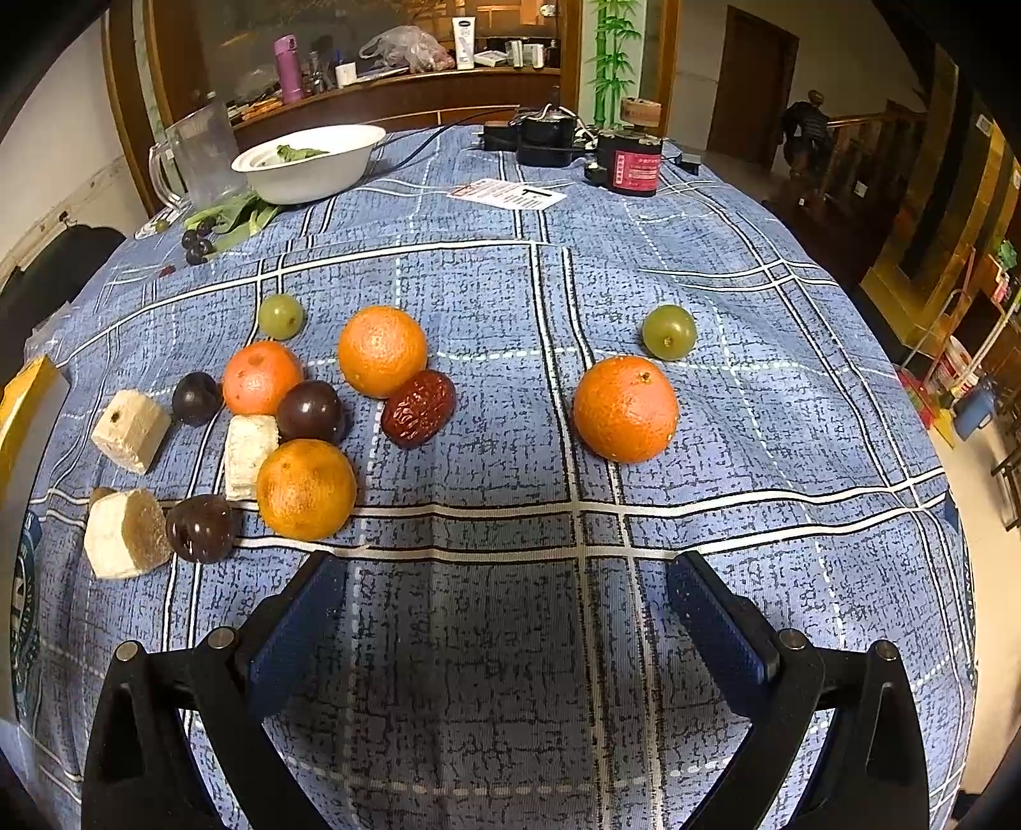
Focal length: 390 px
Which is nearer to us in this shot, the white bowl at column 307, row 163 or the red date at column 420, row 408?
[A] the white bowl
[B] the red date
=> [B] the red date
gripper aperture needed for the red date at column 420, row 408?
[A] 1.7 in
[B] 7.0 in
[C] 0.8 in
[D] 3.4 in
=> [C] 0.8 in
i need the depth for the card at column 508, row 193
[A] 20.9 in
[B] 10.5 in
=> [B] 10.5 in
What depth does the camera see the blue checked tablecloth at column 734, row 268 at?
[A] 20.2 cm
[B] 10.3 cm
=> [A] 20.2 cm
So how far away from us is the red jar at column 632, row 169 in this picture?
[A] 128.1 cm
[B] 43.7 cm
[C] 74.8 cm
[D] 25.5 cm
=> [D] 25.5 cm
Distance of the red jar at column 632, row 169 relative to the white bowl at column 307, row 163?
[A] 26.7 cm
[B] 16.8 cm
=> [A] 26.7 cm
